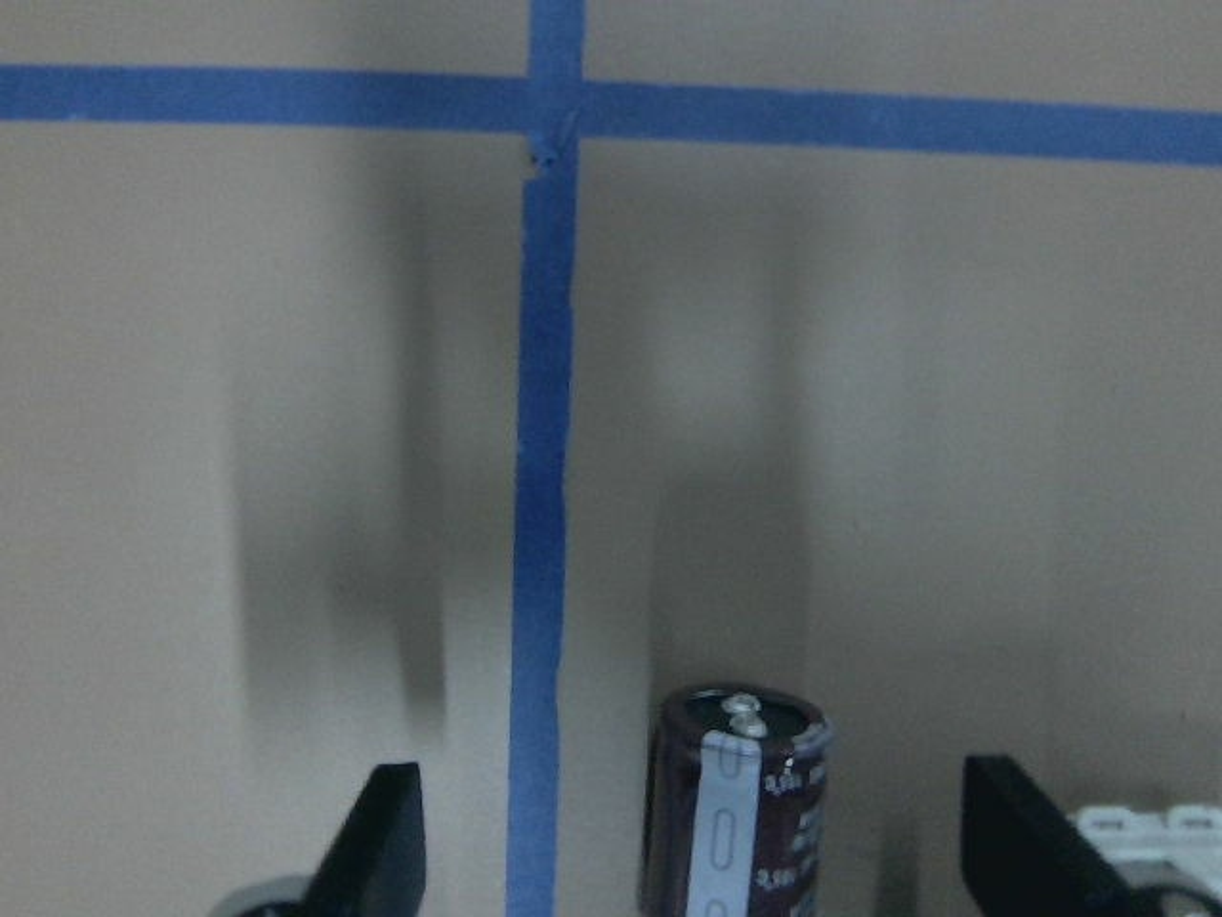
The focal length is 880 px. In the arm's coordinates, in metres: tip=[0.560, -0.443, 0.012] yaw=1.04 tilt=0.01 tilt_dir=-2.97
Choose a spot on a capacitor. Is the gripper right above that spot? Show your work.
Capacitor: pixel (741, 810)
Spot straight below the gripper: (684, 778)
Error right in the image ≈ 0.008 m
Error up in the image ≈ 0.004 m
Image right, in the arm's axes = (cos(yaw), sin(yaw)) = (cos(1.04), sin(1.04)) = (0.506, 0.862)
Image up, in the arm's axes = (-sin(yaw), cos(yaw)) = (-0.862, 0.506)
Move = error right × image right + error up × image up = 0.008 × (0.506, 0.862) + 0.004 × (-0.862, 0.506) = (0.001, 0.009) m
Target = tip + move = (0.560, -0.443) + (0.001, 0.009) = (0.561, -0.434) m
Length of the move = √(0.001² + 0.009²) = 0.009 m
Lined up (within 0.02 m)? 0.009 < 0.02, so yes
